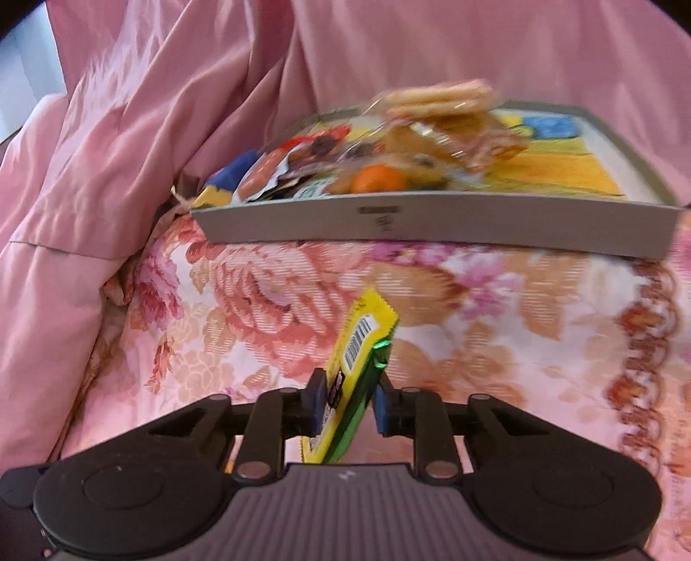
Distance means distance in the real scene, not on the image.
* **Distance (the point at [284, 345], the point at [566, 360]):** 194 mm.
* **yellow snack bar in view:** YES.
